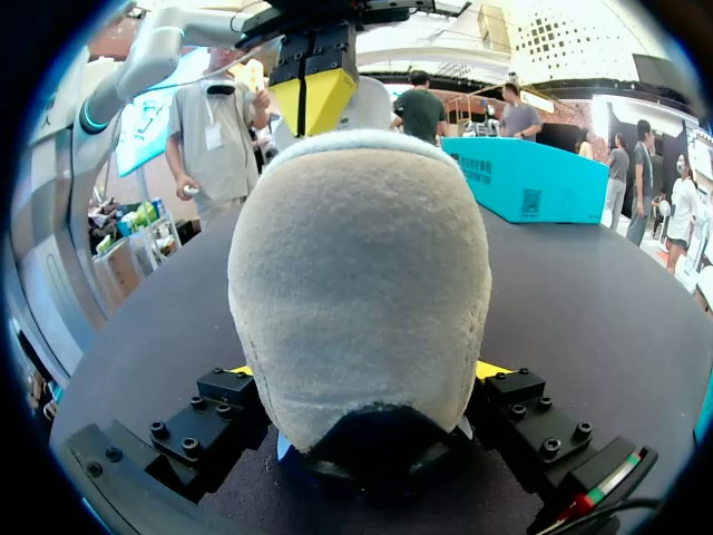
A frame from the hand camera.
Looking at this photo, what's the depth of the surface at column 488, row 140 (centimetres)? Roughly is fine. About 34 centimetres.
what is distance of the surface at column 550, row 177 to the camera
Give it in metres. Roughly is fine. About 0.29 metres.
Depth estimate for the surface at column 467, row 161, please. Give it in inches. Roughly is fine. About 18 inches.
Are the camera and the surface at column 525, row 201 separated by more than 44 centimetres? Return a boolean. False
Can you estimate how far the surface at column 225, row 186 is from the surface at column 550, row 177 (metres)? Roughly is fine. About 1.12 metres.
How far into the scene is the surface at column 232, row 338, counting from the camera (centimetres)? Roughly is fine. About 16 centimetres.
